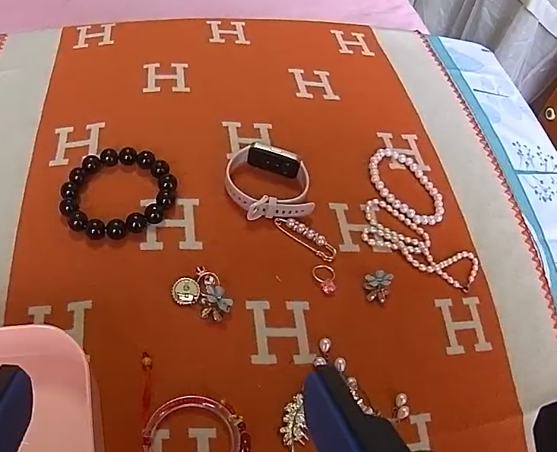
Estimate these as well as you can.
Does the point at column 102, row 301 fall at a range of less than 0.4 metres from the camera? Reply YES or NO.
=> YES
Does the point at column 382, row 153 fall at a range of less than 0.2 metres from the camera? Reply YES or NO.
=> NO
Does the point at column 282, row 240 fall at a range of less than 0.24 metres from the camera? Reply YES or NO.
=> NO
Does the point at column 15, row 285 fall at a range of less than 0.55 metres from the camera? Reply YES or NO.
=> YES
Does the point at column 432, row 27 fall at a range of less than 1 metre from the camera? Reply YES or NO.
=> NO
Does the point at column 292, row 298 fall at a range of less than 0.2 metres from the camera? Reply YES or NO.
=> NO
